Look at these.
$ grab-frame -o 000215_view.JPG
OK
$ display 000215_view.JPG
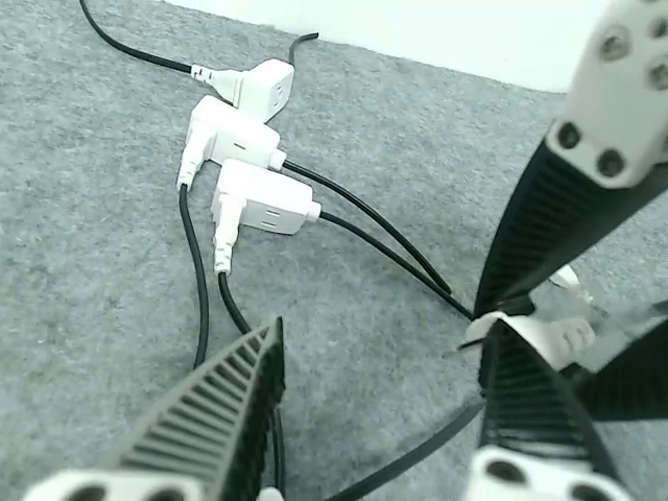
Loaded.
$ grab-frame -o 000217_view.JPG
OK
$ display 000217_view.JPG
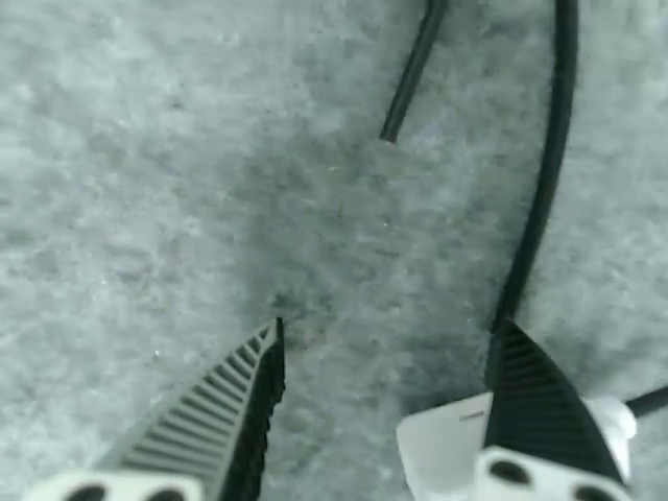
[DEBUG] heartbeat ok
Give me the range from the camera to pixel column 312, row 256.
12.0 cm.
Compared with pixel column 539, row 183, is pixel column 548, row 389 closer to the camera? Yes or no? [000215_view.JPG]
Yes.
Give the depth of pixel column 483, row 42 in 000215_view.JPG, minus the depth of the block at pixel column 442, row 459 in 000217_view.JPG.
41.4 cm.
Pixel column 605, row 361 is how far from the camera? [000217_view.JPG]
13.4 cm.
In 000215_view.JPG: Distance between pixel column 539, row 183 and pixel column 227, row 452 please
9.4 cm.
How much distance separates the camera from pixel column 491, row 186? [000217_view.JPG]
11.7 cm.
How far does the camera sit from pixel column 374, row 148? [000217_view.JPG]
11.3 cm.
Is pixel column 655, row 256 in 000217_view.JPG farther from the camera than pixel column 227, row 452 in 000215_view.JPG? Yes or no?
Yes.
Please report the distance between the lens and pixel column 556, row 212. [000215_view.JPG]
11.7 cm.
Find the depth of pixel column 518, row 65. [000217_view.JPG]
11.0 cm.
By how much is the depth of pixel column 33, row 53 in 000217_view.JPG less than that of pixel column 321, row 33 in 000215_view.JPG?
36.3 cm.
